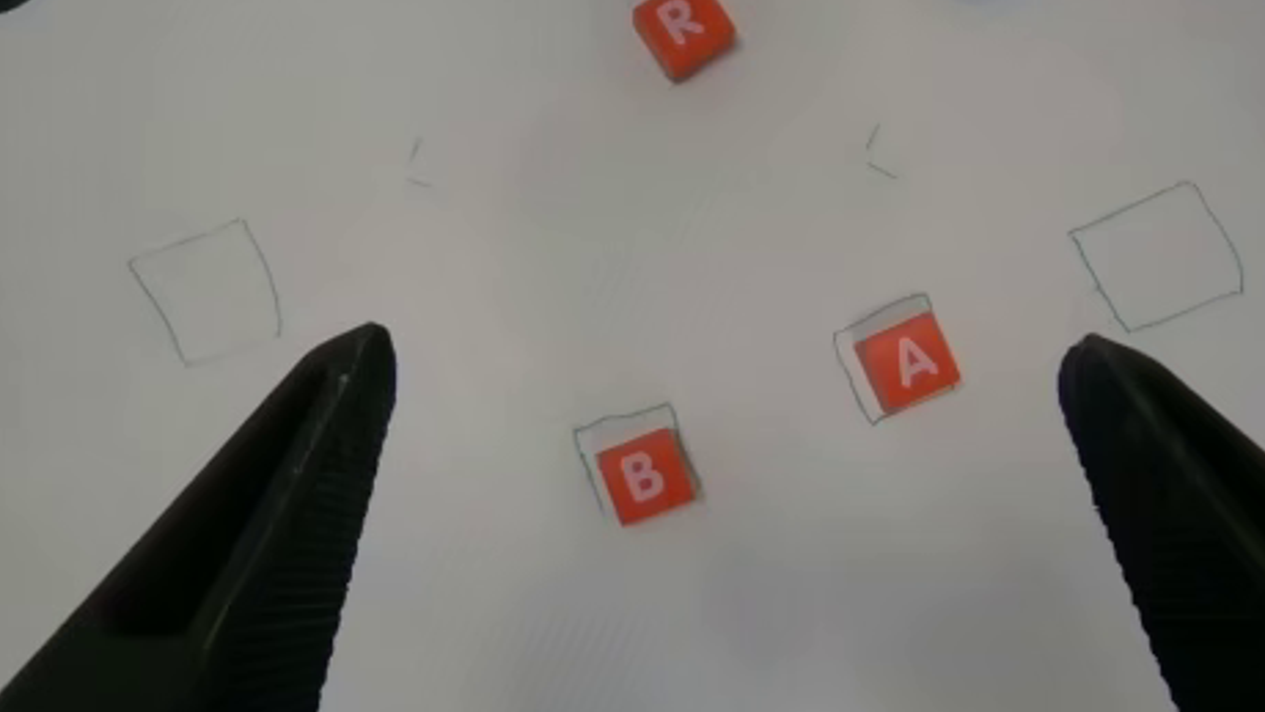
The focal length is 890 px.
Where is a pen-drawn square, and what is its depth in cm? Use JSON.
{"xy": [1159, 254], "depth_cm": 36.1}
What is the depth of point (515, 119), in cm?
36.0
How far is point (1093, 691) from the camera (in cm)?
34.9
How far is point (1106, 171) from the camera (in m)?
0.363
